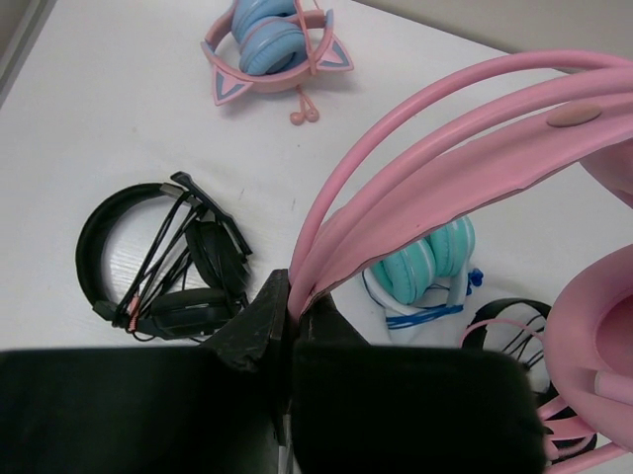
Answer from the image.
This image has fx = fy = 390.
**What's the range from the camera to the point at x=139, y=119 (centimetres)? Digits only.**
47.8

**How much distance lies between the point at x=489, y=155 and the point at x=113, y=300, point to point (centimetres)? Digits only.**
43.8

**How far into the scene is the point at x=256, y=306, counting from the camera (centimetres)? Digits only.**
10.8

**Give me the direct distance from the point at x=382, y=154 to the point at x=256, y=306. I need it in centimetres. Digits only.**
43.3

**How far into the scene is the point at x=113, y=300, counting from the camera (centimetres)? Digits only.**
43.2

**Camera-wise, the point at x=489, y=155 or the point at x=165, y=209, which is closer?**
point at x=489, y=155

